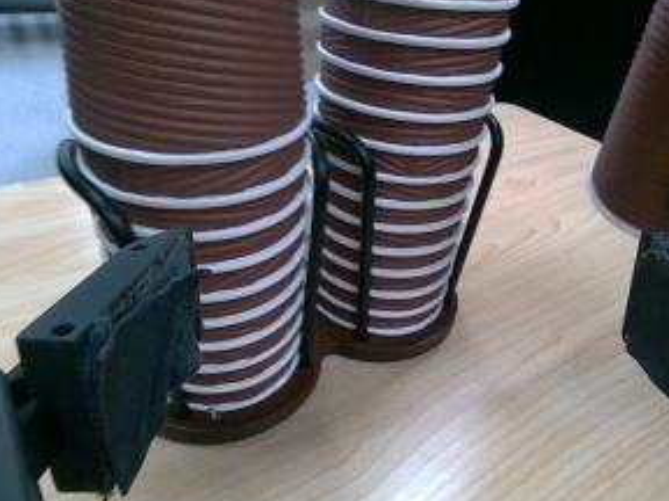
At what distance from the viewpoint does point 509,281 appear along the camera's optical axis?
1.165 ft

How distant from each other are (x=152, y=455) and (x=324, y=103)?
18.1 cm

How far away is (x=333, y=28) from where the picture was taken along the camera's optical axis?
0.218 meters

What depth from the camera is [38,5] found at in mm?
3031

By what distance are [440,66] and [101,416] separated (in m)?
0.183

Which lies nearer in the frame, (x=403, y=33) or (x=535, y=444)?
(x=403, y=33)

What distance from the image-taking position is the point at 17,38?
3.114 metres

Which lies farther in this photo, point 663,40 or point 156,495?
point 156,495

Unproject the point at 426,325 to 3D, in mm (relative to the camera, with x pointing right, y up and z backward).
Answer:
(54, -44, -295)

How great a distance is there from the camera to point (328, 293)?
286 millimetres

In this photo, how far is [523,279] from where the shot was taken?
36.0cm

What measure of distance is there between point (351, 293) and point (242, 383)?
0.251ft

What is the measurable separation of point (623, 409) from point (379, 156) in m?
0.193

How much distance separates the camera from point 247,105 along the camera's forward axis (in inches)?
6.39

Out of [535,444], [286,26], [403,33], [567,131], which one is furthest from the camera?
[567,131]

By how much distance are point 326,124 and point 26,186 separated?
31.4 cm

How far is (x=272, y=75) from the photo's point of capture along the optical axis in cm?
16.6

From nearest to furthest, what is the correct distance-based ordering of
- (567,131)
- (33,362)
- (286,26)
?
(33,362), (286,26), (567,131)

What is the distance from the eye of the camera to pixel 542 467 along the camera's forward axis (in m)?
0.236

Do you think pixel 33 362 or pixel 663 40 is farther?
pixel 663 40

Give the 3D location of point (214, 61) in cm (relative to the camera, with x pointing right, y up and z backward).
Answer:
(-3.6, 5.7, -15.2)

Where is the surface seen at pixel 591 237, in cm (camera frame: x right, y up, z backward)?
(21.6, 1.1, -41.2)

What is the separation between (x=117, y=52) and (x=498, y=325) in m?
0.259
